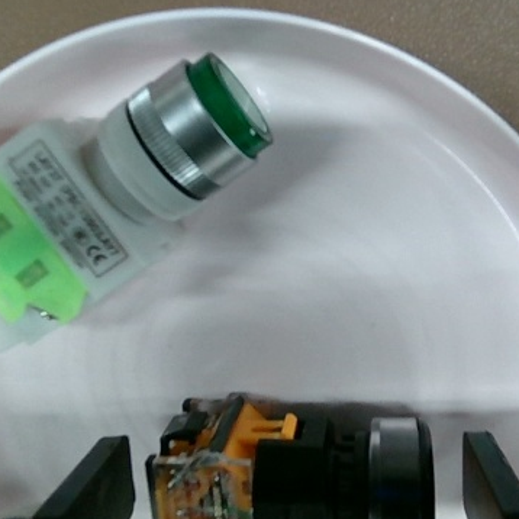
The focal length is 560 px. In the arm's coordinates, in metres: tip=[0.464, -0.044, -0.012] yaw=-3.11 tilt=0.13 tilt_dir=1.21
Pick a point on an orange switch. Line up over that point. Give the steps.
Orange switch: pixel (289, 490)
Going straight down, the gripper lands at: (296, 444)
Gap right in the image ≈ 0.001 m
Gap up in the image ≈ 0.009 m, after correcting for the viewing angle (in raw pixels, the point is below the landing spot)
Image right, in the arm's axes = (cos(yaw), sin(yaw)) = (cos(-3.11), sin(-3.11)) = (-1.000, -0.032)
Image up, in the arm's axes = (-sin(yaw), cos(yaw)) = (0.032, -1.000)
Move = gap right × image right + gap up × image up = 0.001 × (-1.000, -0.032) + 0.009 × (0.032, -1.000) = (-0.001, -0.009) m
Goal = tip + move = (0.464, -0.044) + (-0.001, -0.009) = (0.463, -0.053) m
Length of the move = √((-0.001)² + (-0.009)²) = 0.009 m
Lined up to begin with (within 0.02 m)? 0.009 < 0.02, so yes
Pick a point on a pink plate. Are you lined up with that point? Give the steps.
Pink plate: pixel (447, 252)
Going straight down, the gripper lands at: (296, 444)
Gap right in the image ≈ 0.040 m
Gap up in the image ≈ 0.060 m
Image right, in the arm's axes = (cos(yaw), sin(yaw)) = (cos(-3.11), sin(-3.11)) = (-1.000, -0.032)
Image up, in the arm's axes = (-sin(yaw), cos(yaw)) = (0.032, -1.000)
Move = gap right × image right + gap up × image up = 0.040 × (-1.000, -0.032) + 0.060 × (0.032, -1.000) = (-0.038, -0.061) m
Goal = tip + move = (0.464, -0.044) + (-0.038, -0.061) = (0.426, -0.105) m
Length of the move = √((-0.038)² + (-0.061)²) = 0.072 m
Lined up (within 0.02 m)? 0.072 ≥ 0.02, so no
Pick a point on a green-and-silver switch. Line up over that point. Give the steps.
Green-and-silver switch: pixel (113, 209)
Going straight down, the gripper lands at: (296, 444)
Gap right in the image ≈ -0.033 m
Gap up in the image ≈ 0.076 m
Image right, in the arm's axes = (cos(yaw), sin(yaw)) = (cos(-3.11), sin(-3.11)) = (-1.000, -0.032)
Image up, in the arm's axes = (-sin(yaw), cos(yaw)) = (0.032, -1.000)
Move = gap right × image right + gap up × image up = -0.033 × (-1.000, -0.032) + 0.076 × (0.032, -1.000) = (0.035, -0.075) m
Goal = tip + move = (0.464, -0.044) + (0.035, -0.075) = (0.499, -0.119) m
Length of the move = √(0.035² + (-0.075)²) = 0.083 m
Lined up to begin with (within 0.02 m)? 0.083 ≥ 0.02, so no
